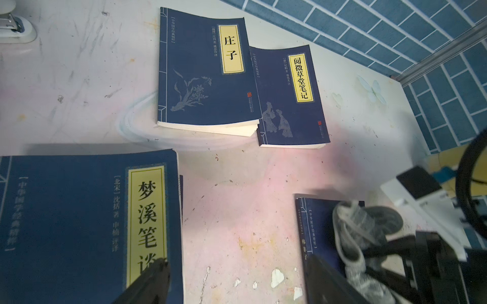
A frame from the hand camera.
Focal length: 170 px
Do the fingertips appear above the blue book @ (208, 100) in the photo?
No.
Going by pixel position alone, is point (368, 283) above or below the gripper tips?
Below.
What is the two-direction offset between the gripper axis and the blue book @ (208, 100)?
39 millimeters to the left, 54 millimeters up.
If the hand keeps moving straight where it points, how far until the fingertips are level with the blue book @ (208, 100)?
174 millimeters.
